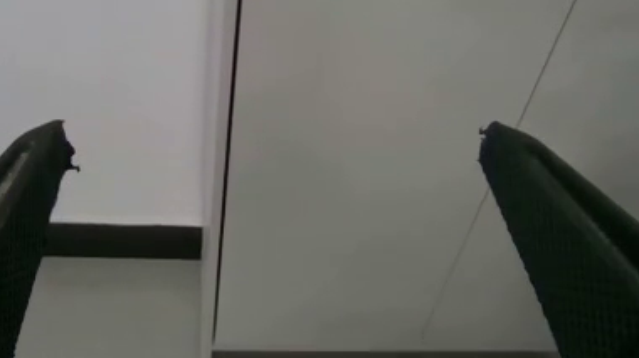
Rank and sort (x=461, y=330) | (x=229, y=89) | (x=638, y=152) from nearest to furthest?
(x=229, y=89) → (x=638, y=152) → (x=461, y=330)

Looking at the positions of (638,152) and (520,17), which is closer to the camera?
(520,17)

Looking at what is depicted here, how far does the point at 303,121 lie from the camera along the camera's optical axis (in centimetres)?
41.7

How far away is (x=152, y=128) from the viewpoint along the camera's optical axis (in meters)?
0.663

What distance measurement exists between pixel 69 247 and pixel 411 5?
23.30 inches

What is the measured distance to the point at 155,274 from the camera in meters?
0.761

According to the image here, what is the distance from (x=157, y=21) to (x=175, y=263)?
1.185 feet

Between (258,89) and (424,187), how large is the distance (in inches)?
7.05

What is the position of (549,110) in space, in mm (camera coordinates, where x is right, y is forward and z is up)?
(176, 455, 55)

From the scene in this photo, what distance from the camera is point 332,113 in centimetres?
41.7

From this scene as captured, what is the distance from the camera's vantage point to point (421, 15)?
0.382m

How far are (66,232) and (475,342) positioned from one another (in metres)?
0.547

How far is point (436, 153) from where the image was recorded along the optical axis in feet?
1.522

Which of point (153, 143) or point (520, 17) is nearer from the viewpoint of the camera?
point (520, 17)

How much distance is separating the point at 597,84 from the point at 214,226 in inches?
12.73

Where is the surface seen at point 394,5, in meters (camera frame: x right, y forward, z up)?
(0.048, 0.373, 0.117)

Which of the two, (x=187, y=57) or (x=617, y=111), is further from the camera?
(x=187, y=57)

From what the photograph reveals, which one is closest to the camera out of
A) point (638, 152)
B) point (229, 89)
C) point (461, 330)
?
point (229, 89)

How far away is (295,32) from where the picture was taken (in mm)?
368

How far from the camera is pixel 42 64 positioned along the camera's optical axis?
58.7cm

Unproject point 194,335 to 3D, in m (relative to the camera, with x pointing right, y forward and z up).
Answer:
(-0.169, 0.713, -0.208)

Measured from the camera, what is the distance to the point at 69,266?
74.0 centimetres

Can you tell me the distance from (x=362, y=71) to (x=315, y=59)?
0.037 m
